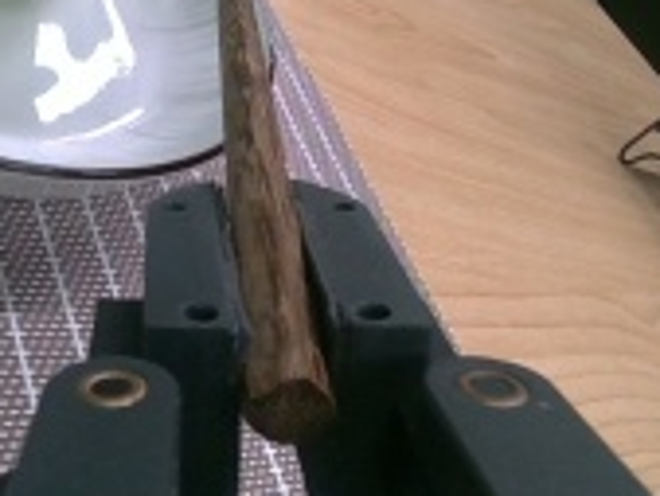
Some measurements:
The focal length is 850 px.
**what depth is the spot at pixel [361, 372] at
[centimeters]**
7.8 cm.

**So how far away from us is the spot at pixel [80, 267] in this picture? [centimeters]**
16.7 cm.

**is the spot at pixel [349, 345] more distant from the lens than the spot at pixel [513, 259]
(yes/no)**
No.

**distance camera the spot at pixel [579, 56]
[centimeters]**
58.1 cm.

**How far is the spot at pixel [80, 267] to the spot at pixel [134, 60]? [centimeters]**
6.6 cm.

